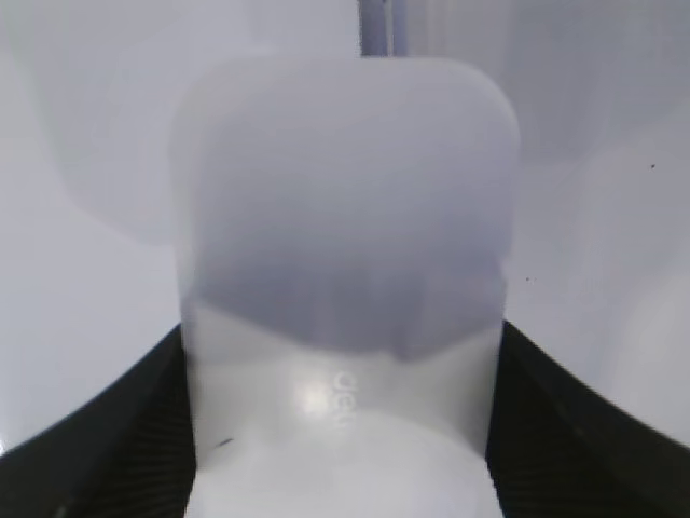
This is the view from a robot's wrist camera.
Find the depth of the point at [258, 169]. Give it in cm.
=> 9.9 cm
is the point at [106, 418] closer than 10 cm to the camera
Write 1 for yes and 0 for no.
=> 1
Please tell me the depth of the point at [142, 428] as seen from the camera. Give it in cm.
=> 8.1 cm
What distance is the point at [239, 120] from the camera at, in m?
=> 0.097 m
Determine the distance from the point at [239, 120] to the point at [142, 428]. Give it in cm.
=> 5.4 cm
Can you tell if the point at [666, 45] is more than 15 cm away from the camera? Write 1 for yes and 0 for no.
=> 1
